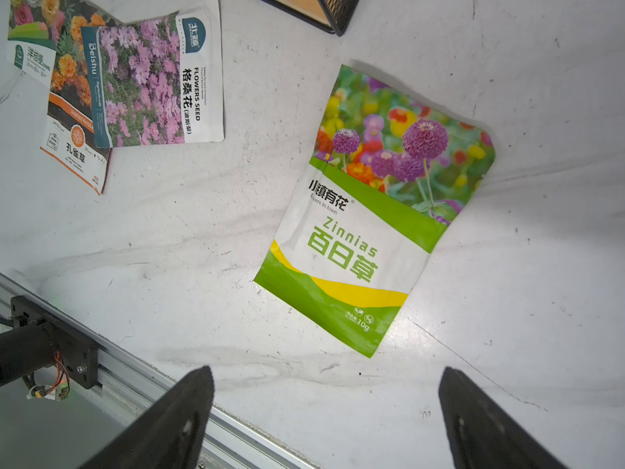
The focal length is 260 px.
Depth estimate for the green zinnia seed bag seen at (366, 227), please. Around 19.6 centimeters.
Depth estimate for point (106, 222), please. Around 33.4 centimeters.
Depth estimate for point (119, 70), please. Around 28.8 centimeters.
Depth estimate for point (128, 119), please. Around 29.3 centimeters.
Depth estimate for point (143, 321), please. Around 33.2 centimeters.
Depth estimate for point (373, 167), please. Around 18.8 centimeters.
